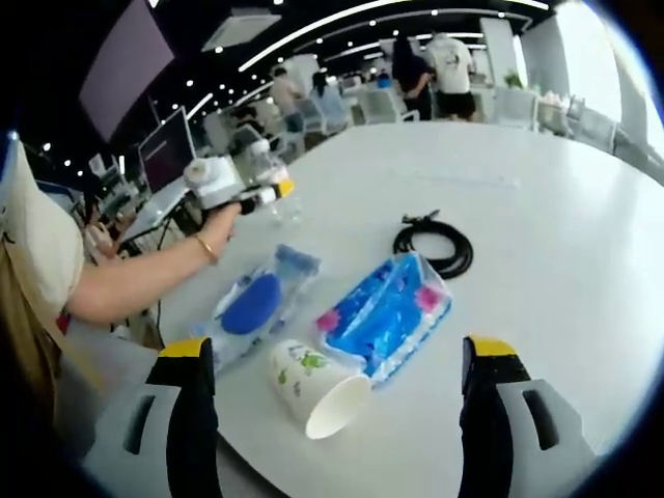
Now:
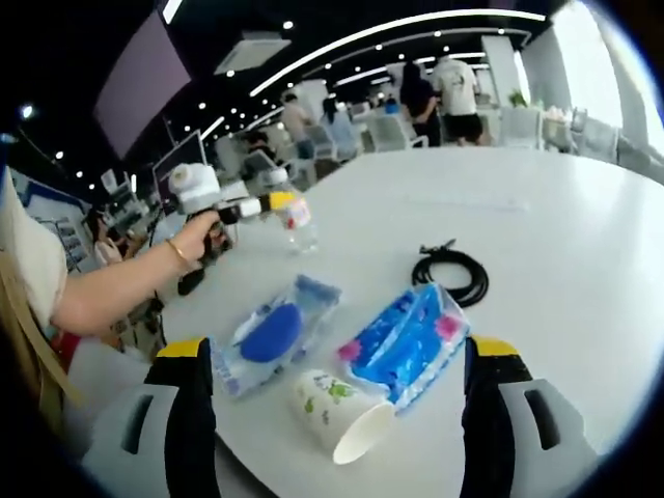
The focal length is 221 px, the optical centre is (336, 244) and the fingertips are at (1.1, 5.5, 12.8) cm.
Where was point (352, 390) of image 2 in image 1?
[325, 361]
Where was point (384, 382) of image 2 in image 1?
[360, 353]
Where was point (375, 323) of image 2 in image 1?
[353, 292]
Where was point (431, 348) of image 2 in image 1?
[410, 319]
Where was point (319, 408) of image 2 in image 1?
[291, 379]
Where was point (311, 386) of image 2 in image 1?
[284, 357]
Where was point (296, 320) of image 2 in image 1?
[275, 290]
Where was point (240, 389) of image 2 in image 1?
[221, 362]
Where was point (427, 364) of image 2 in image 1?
[406, 337]
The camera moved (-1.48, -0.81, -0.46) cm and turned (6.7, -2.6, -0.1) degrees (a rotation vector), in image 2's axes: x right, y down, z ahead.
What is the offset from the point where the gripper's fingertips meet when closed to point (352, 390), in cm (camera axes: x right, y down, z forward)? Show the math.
Same point in image 1: (325, 361)
Lens distortion: too large to triangulate
Depth by eye ≈ 15.0 cm
Right of the camera ≈ 1.3 cm
Down from the camera ≈ 11.8 cm
From the fingertips = (right, down, depth) - fingertips = (1.3, 11.8, 15.0) - (1.1, 5.5, 12.8) = (0.2, 6.3, 2.2) cm
If I closed now, would that point be between the fingertips? no
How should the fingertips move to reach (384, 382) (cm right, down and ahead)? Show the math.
Same point in image 1: (360, 353)
Lens distortion: too large to triangulate
Depth by eye ≈ 17.2 cm
Right of the camera ≈ 4.4 cm
Down from the camera ≈ 12.7 cm
From the fingertips = (right, down, depth) - fingertips = (4.4, 12.7, 17.2) - (1.1, 5.5, 12.8) = (3.3, 7.2, 4.4) cm
If I closed now, would that point be between the fingertips? no
